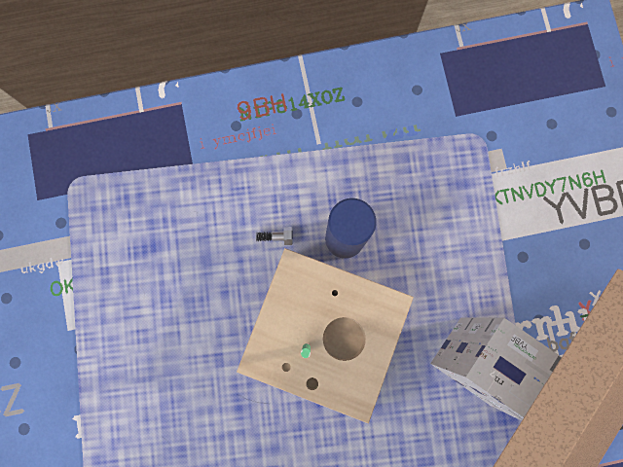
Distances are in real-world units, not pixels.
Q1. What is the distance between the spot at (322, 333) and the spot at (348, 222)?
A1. About 80 millimetres.

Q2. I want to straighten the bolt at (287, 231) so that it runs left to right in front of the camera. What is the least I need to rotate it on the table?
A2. About 2°.

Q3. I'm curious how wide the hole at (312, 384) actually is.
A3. About 8 millimetres.

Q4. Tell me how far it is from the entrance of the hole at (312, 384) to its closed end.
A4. About 11 millimetres.

